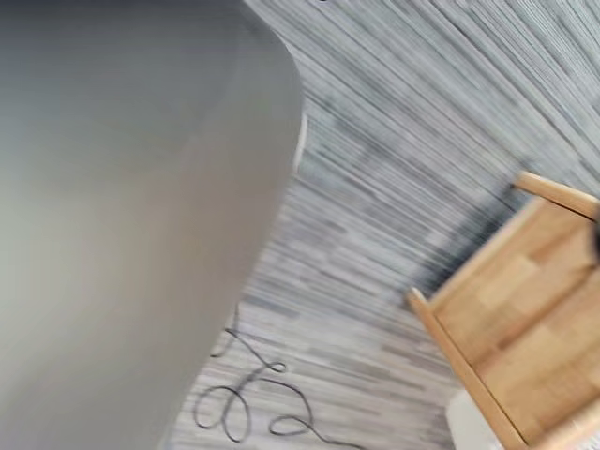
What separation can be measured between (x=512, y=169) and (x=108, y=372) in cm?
85.8

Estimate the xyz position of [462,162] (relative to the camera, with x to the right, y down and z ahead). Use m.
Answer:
(0.362, -0.163, 0.669)

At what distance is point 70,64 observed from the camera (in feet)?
0.288

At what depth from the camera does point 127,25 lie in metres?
0.098

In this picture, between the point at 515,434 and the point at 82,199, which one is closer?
the point at 82,199

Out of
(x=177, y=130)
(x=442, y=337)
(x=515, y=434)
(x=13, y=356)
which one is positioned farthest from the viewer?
(x=442, y=337)

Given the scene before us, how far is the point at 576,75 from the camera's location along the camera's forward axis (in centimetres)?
70.8

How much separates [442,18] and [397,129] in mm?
247

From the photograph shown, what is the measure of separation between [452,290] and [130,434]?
74.7 centimetres

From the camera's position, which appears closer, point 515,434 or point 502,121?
point 515,434

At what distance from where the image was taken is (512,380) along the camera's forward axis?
0.510 metres

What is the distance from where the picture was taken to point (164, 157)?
10.1 centimetres

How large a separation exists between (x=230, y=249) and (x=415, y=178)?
607 millimetres

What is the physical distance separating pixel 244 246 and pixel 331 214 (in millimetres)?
495

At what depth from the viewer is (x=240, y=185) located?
12.2 cm

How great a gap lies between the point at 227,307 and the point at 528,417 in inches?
22.84

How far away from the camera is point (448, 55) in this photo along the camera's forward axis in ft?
2.028

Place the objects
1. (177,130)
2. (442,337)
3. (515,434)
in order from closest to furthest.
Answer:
(177,130) → (515,434) → (442,337)

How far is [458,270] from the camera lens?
717 millimetres

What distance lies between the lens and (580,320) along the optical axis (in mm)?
469

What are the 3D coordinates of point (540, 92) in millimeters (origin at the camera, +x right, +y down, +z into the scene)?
(562, -338, 689)

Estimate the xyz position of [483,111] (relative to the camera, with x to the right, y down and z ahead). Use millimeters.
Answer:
(404, -279, 659)
